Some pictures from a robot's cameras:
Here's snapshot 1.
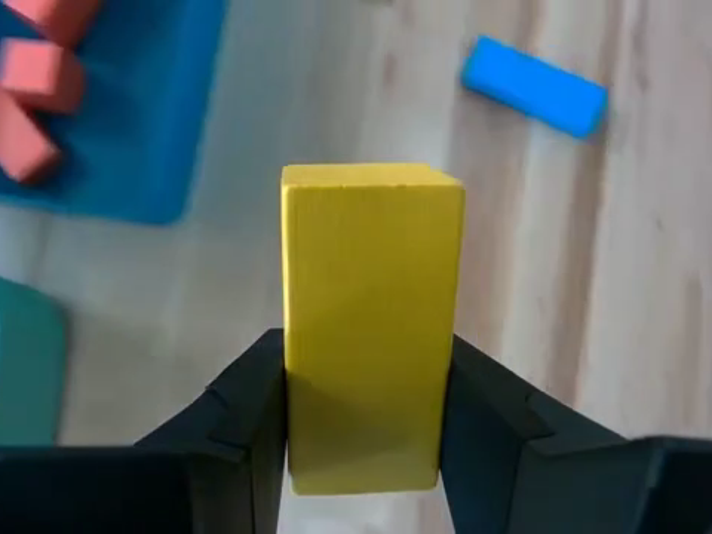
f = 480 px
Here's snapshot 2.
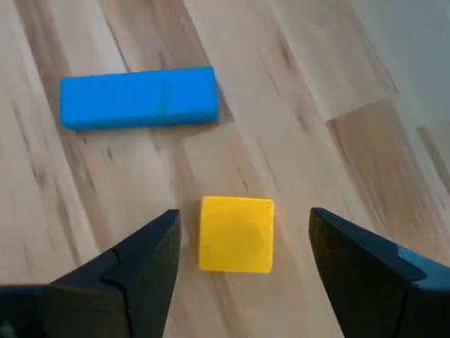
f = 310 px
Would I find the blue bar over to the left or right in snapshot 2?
Left

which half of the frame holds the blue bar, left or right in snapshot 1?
Right

